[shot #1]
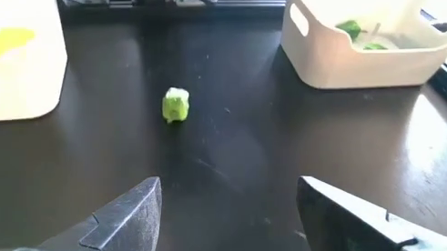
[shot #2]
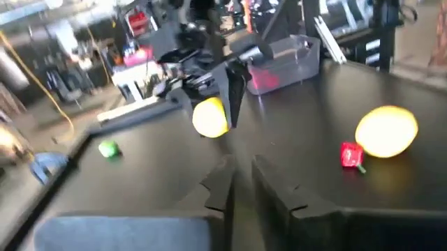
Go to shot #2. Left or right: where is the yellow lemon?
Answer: right
